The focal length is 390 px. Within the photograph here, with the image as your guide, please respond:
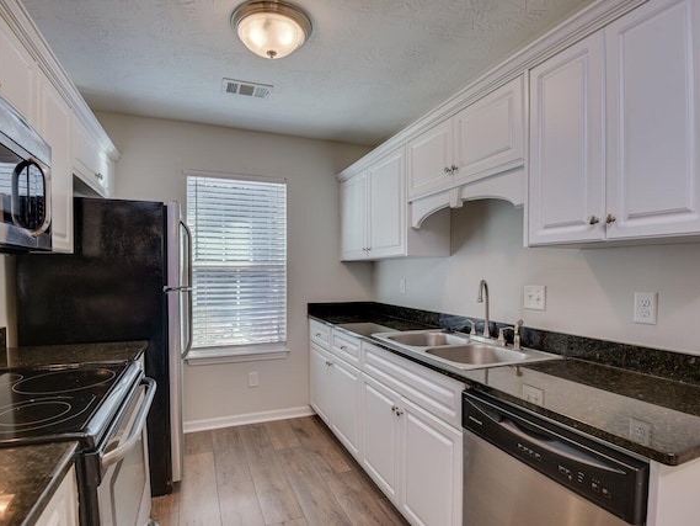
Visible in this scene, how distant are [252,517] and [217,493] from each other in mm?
345

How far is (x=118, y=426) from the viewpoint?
4.01 ft

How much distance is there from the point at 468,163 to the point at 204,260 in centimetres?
222

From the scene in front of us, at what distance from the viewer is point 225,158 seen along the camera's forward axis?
10.7 ft

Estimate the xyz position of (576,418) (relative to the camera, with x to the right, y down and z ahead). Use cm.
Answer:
(61, 42, 104)

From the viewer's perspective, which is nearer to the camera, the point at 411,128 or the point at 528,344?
the point at 528,344

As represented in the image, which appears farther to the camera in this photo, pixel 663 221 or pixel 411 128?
pixel 411 128

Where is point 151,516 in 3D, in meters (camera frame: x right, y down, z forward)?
(-1.06, 1.36, 2.09)

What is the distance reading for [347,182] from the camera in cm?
344

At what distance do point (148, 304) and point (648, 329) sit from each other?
2397mm

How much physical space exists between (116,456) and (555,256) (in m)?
1.89

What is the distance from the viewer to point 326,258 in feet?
11.7

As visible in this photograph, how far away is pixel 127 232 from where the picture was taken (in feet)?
7.17

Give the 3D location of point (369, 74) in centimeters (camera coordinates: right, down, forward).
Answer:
(12, -112, 231)

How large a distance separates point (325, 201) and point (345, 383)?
168 centimetres

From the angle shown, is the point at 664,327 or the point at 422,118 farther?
the point at 422,118

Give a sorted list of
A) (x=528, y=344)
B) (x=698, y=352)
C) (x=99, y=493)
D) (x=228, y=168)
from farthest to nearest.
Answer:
1. (x=228, y=168)
2. (x=528, y=344)
3. (x=698, y=352)
4. (x=99, y=493)

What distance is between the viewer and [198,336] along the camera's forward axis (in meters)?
3.17

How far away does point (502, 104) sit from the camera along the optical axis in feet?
5.68

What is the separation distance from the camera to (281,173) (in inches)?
135

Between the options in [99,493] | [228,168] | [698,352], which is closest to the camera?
[99,493]

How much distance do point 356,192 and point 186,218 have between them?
1.39m

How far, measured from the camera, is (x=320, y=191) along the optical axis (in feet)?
11.7
